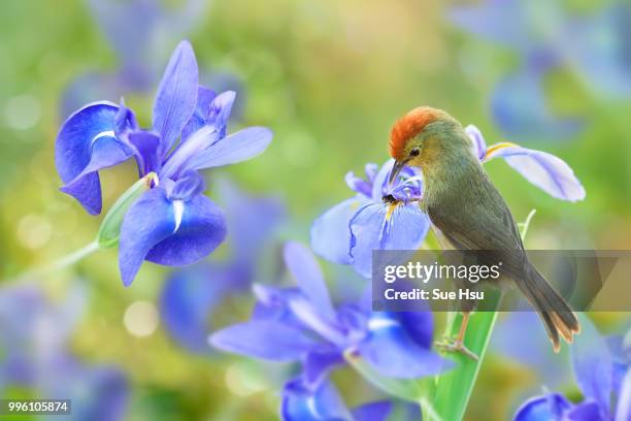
Distance of the bird at pixel (471, 214) from the lens?
Answer:
43.8 cm.
What is the distance between the camera and the blue iris flower at pixel (404, 195)?
Answer:
44.5 cm.
How far away from the viewer does point (82, 155) sit?
Answer:
43.6 cm.
Depth estimate for point (318, 240), please.
Answer:
46.8 cm.
Depth estimate for point (396, 332), please.
Answer:
47.9 cm.
I'd like the distance from the camera to point (380, 256).
Answer:
44.1 cm.
